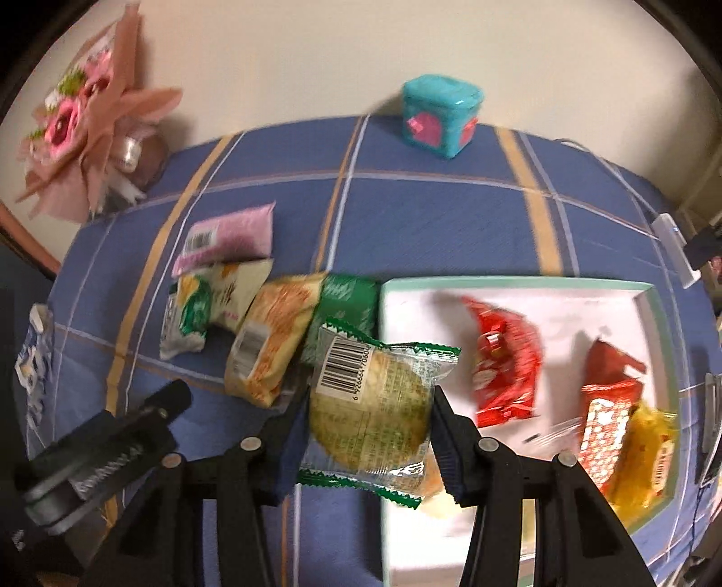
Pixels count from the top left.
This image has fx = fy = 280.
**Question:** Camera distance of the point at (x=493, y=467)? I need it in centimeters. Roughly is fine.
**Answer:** Around 6 centimeters.

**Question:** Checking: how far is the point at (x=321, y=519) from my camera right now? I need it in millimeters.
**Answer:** About 158 millimeters from the camera.

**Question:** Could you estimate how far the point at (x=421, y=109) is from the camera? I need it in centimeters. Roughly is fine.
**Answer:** Somewhere near 24 centimeters.

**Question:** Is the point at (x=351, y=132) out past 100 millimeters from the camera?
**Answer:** yes

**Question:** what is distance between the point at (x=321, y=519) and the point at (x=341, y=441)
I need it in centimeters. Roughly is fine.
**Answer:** They're about 11 centimeters apart.

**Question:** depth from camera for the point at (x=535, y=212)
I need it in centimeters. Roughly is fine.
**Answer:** Its depth is about 24 centimeters.

